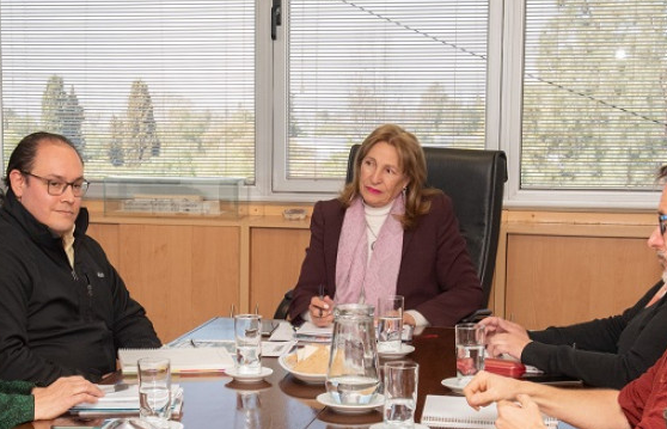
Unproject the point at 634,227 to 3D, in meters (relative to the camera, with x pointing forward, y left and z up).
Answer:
(5.45, -1.34, -0.06)

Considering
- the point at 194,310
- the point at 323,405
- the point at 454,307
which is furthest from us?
the point at 194,310

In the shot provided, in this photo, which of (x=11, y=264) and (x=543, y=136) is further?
(x=543, y=136)

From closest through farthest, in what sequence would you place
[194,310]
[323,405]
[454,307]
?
1. [323,405]
2. [454,307]
3. [194,310]

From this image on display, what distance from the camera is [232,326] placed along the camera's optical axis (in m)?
3.76

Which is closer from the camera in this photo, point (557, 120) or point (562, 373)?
point (562, 373)

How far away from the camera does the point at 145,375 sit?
226 cm

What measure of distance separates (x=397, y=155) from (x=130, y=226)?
1.81 metres

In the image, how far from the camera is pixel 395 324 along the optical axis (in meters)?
3.23

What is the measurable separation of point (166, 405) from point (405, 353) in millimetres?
1050

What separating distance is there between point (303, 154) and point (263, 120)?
27 centimetres

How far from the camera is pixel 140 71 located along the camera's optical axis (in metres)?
6.18

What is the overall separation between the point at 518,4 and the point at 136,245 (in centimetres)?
215

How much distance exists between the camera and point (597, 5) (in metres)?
5.73

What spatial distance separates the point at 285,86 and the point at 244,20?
0.39 metres

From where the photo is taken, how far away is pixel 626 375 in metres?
2.85

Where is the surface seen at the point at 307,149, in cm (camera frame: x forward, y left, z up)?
(604, 13, 32)

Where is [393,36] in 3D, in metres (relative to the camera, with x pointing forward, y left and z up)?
(5.94, -0.29, 0.87)

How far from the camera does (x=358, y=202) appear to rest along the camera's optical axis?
456 cm

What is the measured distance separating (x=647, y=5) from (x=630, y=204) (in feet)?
3.02

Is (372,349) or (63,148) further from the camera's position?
(63,148)

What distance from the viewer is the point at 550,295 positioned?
5538 mm

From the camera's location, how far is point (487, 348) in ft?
10.8
